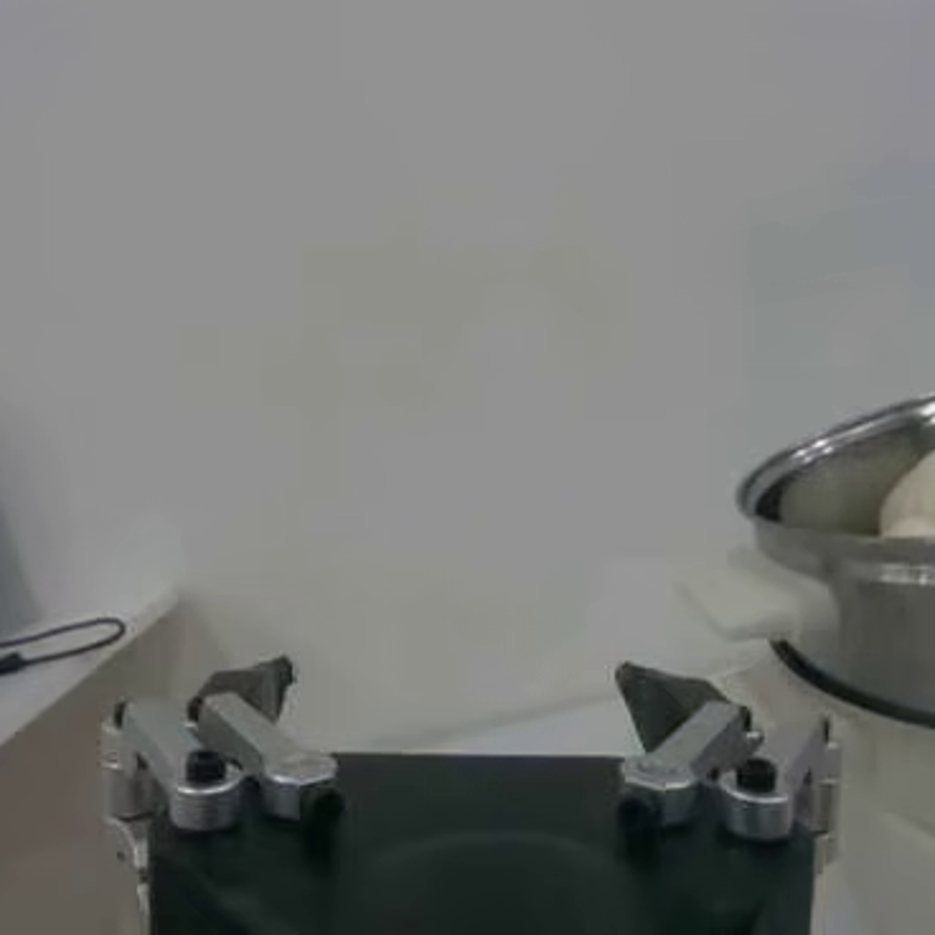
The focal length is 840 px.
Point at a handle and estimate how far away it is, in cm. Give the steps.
Location: (753, 598)
Edge pixels: (684, 597), (829, 589)
Size in pixels = sqrt((829 - 684)^2 + (597 - 589)^2) = 145 px
Actual size: about 6.2 cm
Distance = focal length * actual size / size in pixels = 840 * 6.2 / 145 = 35.9 cm
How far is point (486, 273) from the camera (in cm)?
72.3
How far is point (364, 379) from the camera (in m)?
0.749
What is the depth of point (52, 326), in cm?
78.5
